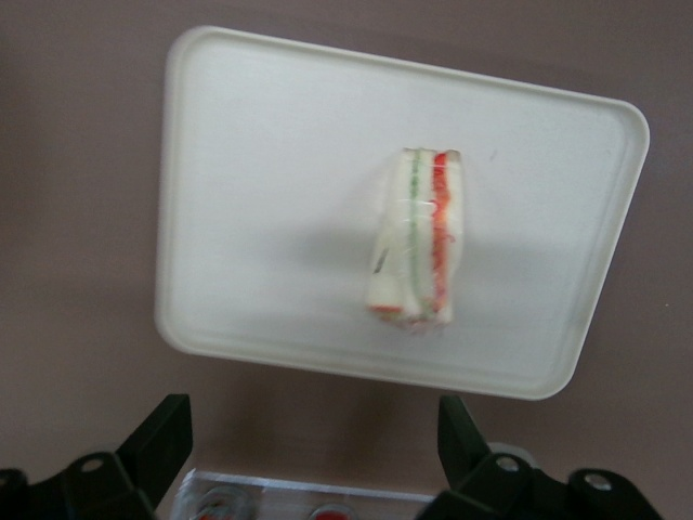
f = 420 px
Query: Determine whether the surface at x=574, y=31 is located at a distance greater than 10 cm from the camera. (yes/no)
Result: Yes
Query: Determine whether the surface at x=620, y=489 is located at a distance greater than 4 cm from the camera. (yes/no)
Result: Yes
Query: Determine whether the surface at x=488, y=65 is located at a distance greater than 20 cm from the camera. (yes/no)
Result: Yes
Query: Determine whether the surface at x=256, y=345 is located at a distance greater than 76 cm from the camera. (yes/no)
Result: No
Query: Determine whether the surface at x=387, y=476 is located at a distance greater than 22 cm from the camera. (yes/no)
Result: Yes
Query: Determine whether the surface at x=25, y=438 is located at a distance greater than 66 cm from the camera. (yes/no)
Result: No
